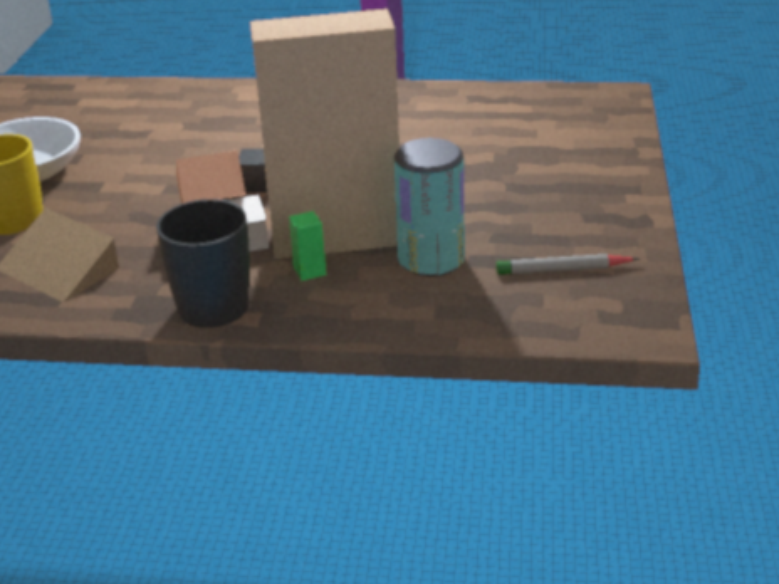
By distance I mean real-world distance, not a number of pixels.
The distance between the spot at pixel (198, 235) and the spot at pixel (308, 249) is 0.105 m.
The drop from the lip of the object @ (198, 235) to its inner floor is 0.093 m.
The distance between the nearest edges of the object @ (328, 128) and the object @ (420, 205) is 0.007 m.
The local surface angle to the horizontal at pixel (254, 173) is 89 deg.
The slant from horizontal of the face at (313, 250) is 90 deg.
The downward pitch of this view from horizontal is 34 deg.
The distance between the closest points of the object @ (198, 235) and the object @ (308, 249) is 0.050 m.
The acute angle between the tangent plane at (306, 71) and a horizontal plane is 90 deg.
